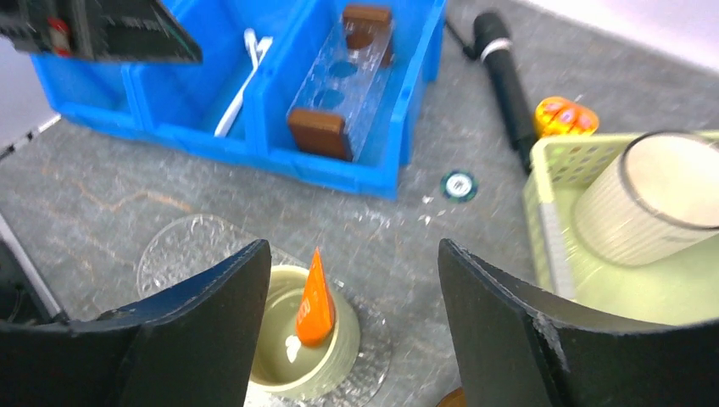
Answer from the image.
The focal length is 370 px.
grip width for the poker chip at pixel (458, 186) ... 0.039 metres
